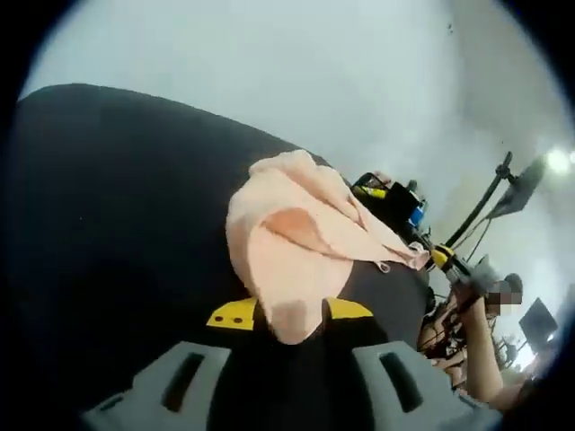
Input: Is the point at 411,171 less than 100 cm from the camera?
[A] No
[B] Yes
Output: [A]
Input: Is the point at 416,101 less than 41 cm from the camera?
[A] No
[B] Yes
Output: [A]
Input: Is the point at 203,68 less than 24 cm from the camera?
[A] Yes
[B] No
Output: [B]
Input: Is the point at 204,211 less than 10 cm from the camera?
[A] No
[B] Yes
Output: [A]
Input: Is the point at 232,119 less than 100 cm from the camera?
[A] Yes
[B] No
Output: [A]
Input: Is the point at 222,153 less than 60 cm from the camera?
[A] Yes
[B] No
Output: [A]
